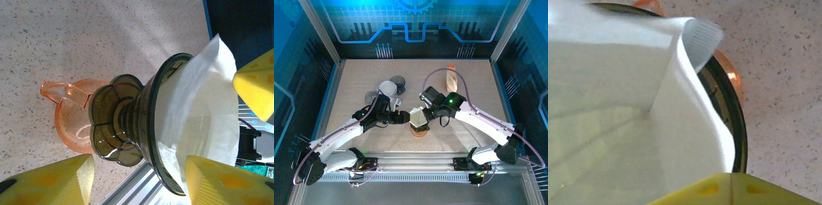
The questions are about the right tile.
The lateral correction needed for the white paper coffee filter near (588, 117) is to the left.
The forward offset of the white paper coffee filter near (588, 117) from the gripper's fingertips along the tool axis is 6.1 cm.
